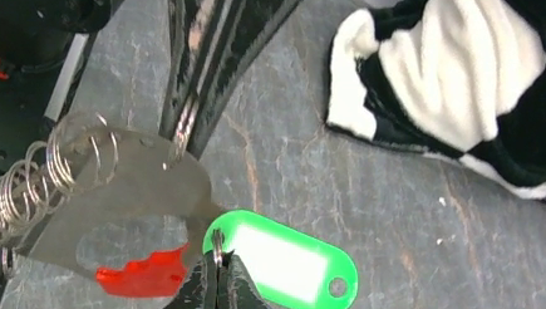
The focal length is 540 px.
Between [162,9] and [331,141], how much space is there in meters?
0.192

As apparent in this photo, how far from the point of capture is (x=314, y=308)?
0.156 metres

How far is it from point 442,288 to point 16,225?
1.431 ft

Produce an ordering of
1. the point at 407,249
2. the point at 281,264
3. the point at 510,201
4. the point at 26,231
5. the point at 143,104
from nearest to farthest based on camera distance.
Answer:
the point at 281,264 → the point at 26,231 → the point at 143,104 → the point at 407,249 → the point at 510,201

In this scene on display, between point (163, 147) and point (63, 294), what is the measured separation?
0.715ft

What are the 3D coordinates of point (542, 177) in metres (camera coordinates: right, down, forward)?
(0.284, 0.026, 0.599)

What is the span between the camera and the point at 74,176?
6.64 inches

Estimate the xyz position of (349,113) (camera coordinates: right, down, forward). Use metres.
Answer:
(0.070, -0.037, 0.525)

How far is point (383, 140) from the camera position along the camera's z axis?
1.789ft

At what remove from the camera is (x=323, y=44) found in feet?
1.848

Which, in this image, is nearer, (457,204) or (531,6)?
(531,6)

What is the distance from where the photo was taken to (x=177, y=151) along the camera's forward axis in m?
0.157

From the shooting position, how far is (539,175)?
0.590 meters

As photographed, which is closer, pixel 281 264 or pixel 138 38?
pixel 281 264

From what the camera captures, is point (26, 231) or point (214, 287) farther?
point (26, 231)

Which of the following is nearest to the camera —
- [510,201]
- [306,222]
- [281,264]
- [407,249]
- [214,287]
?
[214,287]

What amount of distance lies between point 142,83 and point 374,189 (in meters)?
0.242

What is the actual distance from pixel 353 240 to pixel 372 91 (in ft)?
0.508

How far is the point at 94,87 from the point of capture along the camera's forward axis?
39.6 cm

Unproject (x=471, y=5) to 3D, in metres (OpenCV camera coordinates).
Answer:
(0.169, -0.127, 0.497)

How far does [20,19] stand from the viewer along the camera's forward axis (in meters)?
0.292

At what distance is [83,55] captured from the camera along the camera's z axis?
401 mm

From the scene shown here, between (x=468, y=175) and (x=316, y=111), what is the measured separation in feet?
0.700
